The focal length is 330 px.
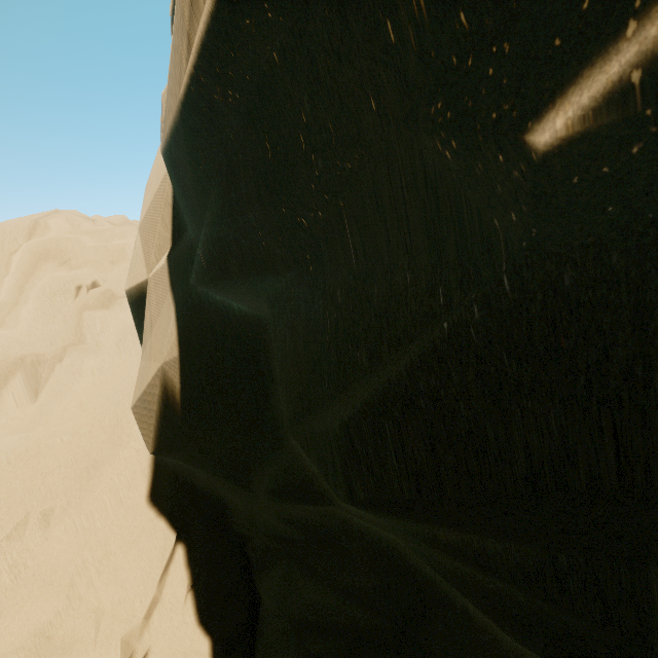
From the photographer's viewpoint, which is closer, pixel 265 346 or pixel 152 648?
pixel 265 346

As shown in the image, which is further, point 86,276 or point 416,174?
point 86,276

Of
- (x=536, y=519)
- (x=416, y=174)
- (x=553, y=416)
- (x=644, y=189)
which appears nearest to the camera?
(x=644, y=189)

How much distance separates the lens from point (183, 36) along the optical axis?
1.46m

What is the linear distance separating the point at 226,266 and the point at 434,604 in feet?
12.0

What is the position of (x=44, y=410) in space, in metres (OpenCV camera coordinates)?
(-5.38, 1.55, 6.23)

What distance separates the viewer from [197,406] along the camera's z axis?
3582 mm

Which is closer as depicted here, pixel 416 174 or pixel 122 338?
pixel 416 174

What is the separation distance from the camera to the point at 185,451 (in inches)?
181

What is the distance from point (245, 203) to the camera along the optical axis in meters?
1.57

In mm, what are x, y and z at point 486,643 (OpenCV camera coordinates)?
(1289, 2566, 2688)

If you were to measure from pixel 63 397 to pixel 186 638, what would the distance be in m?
5.26

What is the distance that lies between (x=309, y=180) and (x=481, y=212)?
690 mm

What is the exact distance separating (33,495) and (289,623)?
4589 mm

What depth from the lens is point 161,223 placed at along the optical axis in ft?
11.5

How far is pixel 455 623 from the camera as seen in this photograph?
2.95m

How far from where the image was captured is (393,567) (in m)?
3.38

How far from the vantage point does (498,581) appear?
1.58 m

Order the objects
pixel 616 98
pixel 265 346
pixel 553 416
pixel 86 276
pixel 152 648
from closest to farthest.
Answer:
pixel 616 98 < pixel 553 416 < pixel 265 346 < pixel 152 648 < pixel 86 276

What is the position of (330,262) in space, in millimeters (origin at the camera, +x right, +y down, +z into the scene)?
(6, -277, 1372)

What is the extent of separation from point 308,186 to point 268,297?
3.24ft

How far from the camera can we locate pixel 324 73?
103cm

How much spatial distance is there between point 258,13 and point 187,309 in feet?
7.62
